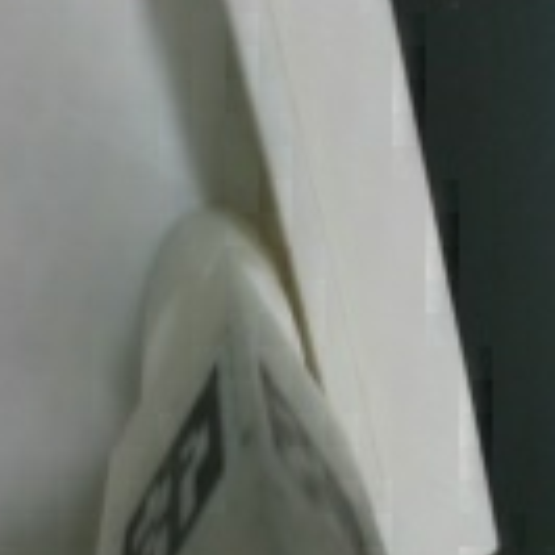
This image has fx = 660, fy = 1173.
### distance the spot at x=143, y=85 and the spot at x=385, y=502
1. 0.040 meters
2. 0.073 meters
2

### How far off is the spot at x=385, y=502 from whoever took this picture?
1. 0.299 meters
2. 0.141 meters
2

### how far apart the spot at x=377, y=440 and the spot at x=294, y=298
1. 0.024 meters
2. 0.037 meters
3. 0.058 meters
1

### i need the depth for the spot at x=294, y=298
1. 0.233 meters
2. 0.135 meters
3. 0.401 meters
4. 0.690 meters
2

